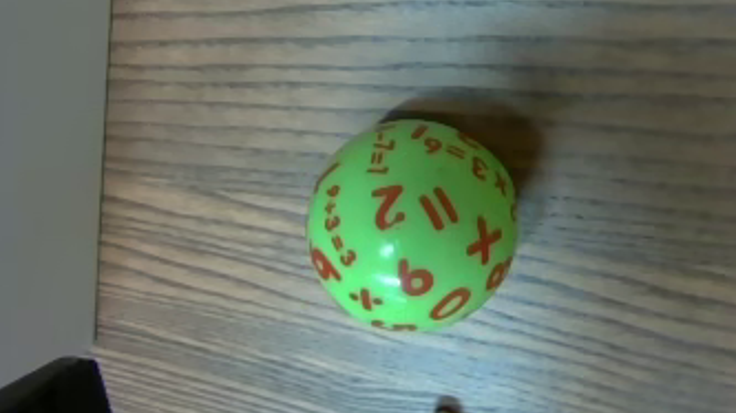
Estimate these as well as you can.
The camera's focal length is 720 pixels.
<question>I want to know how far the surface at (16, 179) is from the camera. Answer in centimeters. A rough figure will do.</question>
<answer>26</answer>
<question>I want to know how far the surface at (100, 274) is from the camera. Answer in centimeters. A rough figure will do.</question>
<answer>32</answer>
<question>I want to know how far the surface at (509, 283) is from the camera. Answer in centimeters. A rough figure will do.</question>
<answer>26</answer>
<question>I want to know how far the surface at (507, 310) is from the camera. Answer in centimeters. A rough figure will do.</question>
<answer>27</answer>
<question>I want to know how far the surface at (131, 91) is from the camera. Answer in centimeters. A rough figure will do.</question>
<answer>28</answer>
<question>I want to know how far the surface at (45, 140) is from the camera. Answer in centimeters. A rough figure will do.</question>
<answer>26</answer>
